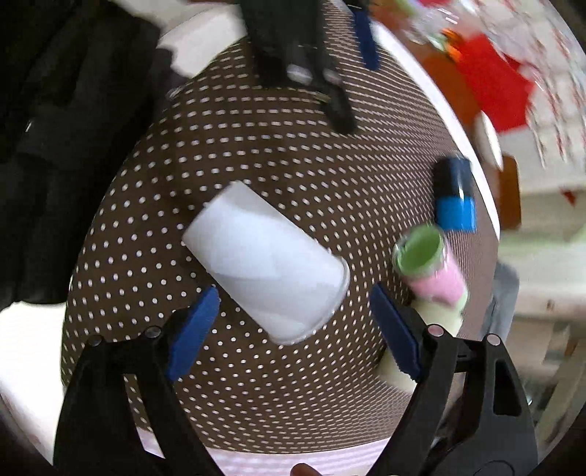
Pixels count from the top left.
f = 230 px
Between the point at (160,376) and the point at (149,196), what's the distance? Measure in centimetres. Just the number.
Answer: 11.5
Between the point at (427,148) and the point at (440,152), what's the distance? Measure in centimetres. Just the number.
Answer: 4.5
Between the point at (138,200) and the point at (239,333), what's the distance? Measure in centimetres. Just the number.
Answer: 11.7
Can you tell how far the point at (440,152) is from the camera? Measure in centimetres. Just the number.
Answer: 29.6
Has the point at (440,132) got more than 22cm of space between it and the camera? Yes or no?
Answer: yes
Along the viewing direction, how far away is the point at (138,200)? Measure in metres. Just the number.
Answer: 0.122
